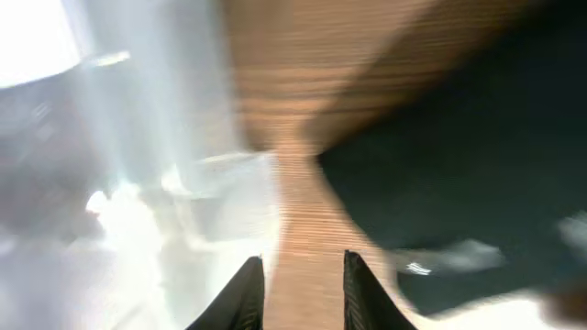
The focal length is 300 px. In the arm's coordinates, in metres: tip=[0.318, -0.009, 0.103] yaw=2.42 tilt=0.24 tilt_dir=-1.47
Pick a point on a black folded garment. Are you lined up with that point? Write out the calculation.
Black folded garment: pixel (459, 183)
Spot straight below the gripper: (320, 172)
Offset right in the picture ≈ 0.086 m
Offset up in the picture ≈ -0.001 m
Picture right, in the arm's axes = (cos(yaw), sin(yaw)) = (cos(2.42), sin(2.42)) = (-0.751, 0.661)
Picture up, in the arm's axes = (-sin(yaw), cos(yaw)) = (-0.661, -0.751)
Move = offset right * picture right + offset up * picture up = 0.086 * (-0.751, 0.661) + (-0.001) * (-0.661, -0.751) = (-0.064, 0.058) m
New position = tip + move = (0.318, -0.009) + (-0.064, 0.058) = (0.254, 0.049) m
Length of the move = sqrt((-0.064)^2 + 0.058^2) = 0.086 m
Lined up (within 0.02 m)? 0.086 >= 0.02, so no
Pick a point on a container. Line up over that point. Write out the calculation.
Container: pixel (138, 183)
Spot straight below the gripper: (320, 172)
Offset right in the picture ≈ -0.147 m
Offset up in the picture ≈ -0.020 m
Picture right, in the arm's axes = (cos(yaw), sin(yaw)) = (cos(2.42), sin(2.42)) = (-0.751, 0.661)
Picture up, in the arm's axes = (-sin(yaw), cos(yaw)) = (-0.661, -0.751)
Move = offset right * picture right + offset up * picture up = -0.147 * (-0.751, 0.661) + (-0.020) * (-0.661, -0.751) = (0.124, -0.082) m
New position = tip + move = (0.318, -0.009) + (0.124, -0.082) = (0.442, -0.091) m
Length of the move = sqrt(0.124^2 + (-0.082)^2) = 0.149 m
Lined up already (within 0.02 m)? 0.149 >= 0.02, so no
